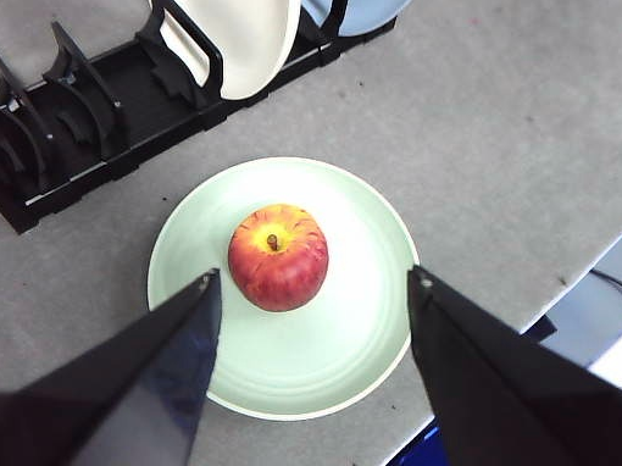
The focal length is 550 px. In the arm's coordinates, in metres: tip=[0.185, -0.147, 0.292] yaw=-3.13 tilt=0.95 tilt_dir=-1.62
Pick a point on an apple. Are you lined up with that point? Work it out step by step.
Apple: pixel (278, 256)
Spot straight below the gripper: (281, 451)
Error right in the image ~ -0.008 m
Error up in the image ~ 0.105 m
Image right, in the arm's axes = (cos(yaw), sin(yaw)) = (cos(-3.13), sin(-3.13)) = (-1.000, -0.012)
Image up, in the arm's axes = (-sin(yaw), cos(yaw)) = (0.012, -1.000)
Move = error right * image right + error up * image up = -0.008 * (-1.000, -0.012) + 0.105 * (0.012, -1.000) = (0.009, -0.105) m
Goal = tip + move = (0.185, -0.147) + (0.009, -0.105) = (0.194, -0.252) m
Length of the move = sqrt(0.009**2 + (-0.105)**2) = 0.105 m
Lined up (within 0.02 m)? 0.105 >= 0.02, so no
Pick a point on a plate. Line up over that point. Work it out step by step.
Plate: pixel (355, 332)
Spot straight below the gripper: (281, 451)
Error right in the image ~ 0.051 m
Error up in the image ~ 0.077 m
Image right, in the arm's axes = (cos(yaw), sin(yaw)) = (cos(-3.13), sin(-3.13)) = (-1.000, -0.012)
Image up, in the arm's axes = (-sin(yaw), cos(yaw)) = (0.012, -1.000)
Move = error right * image right + error up * image up = 0.051 * (-1.000, -0.012) + 0.077 * (0.012, -1.000) = (-0.050, -0.078) m
Goal = tip + move = (0.185, -0.147) + (-0.050, -0.078) = (0.135, -0.225) m
Length of the move = sqrt((-0.050)**2 + (-0.078)**2) = 0.093 m
Already lined up (within 0.02 m)? 0.093 >= 0.02, so no
